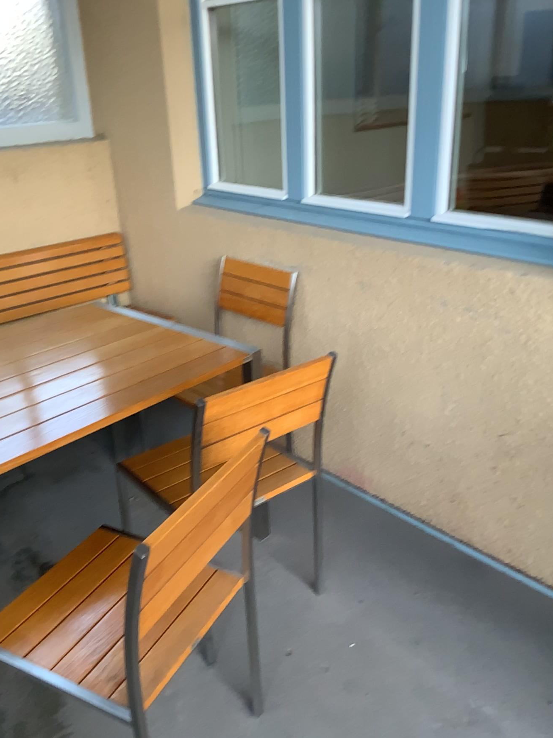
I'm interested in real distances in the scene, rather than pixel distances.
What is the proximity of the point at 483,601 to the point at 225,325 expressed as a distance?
1.51 m

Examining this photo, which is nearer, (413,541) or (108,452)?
(413,541)

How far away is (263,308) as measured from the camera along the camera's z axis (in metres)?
2.72

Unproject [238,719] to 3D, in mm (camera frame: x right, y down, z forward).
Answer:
(-99, 914, 1775)

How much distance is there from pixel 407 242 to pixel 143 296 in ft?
5.64

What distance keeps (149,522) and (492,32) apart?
4.24 m

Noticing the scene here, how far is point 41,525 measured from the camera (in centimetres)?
258

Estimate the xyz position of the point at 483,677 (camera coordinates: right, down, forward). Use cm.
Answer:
(57, 85, 188)

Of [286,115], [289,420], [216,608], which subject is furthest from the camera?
[286,115]

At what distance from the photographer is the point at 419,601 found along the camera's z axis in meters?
2.16

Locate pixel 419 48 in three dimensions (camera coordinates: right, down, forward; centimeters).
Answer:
(45, -101, 211)

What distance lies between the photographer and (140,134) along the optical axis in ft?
10.3

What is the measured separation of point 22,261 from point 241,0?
1.58m

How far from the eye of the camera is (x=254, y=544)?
245 centimetres

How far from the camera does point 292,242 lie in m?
2.61

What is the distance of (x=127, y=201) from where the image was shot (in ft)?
11.1

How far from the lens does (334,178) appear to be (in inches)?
165

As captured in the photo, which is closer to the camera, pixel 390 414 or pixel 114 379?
pixel 114 379

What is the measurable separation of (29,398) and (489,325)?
4.49 feet

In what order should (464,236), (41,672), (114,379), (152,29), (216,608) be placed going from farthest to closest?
(152,29) > (464,236) > (114,379) > (216,608) > (41,672)

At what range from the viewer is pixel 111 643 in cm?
143

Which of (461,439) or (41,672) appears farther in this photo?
(461,439)

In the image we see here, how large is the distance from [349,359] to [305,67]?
3.72 ft
